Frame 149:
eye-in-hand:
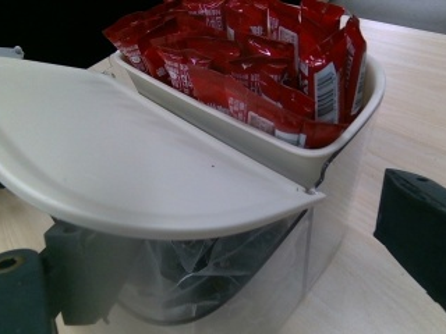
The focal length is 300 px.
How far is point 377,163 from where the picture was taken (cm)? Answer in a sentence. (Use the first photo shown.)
It's about 26.4 centimeters away.
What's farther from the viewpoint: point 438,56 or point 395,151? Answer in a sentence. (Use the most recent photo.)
Point 438,56 is further.
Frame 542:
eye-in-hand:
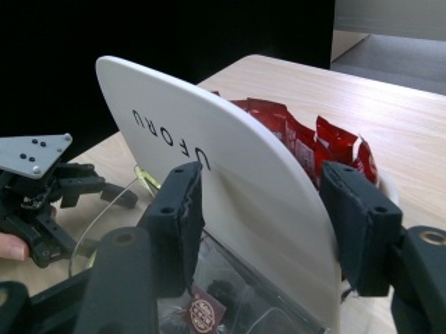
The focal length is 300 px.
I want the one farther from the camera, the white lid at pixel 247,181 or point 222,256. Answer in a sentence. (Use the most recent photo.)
Point 222,256 lies farther out.
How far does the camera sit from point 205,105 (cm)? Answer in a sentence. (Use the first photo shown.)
It's 14.6 centimeters away.
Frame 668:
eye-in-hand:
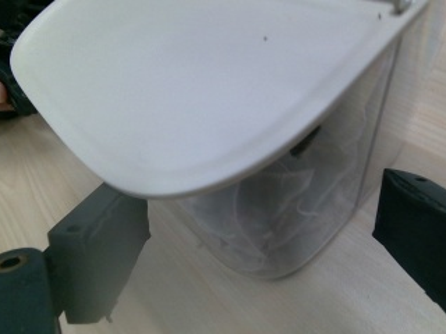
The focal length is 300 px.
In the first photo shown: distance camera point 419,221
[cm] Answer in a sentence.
That's 7.6 centimeters.
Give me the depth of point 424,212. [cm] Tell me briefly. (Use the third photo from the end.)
7.4 centimeters from the camera.
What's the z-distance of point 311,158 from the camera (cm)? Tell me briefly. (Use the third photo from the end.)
Roughly 11.0 centimeters.
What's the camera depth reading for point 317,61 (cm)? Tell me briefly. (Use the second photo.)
137.9 centimeters.
